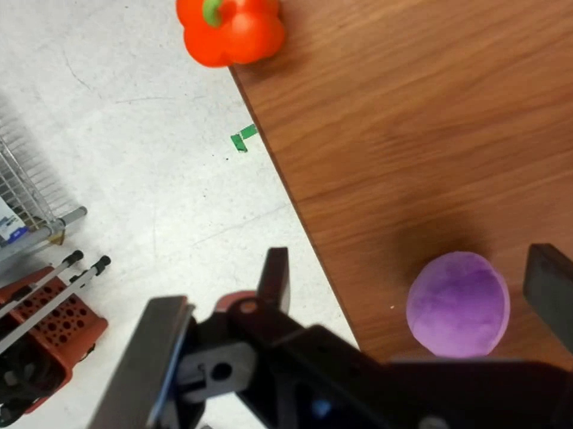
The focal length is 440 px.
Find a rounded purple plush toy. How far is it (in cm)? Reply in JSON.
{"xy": [457, 307], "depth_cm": 24.8}
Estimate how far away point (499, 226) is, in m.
0.293
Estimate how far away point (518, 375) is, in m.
0.092
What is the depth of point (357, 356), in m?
0.088
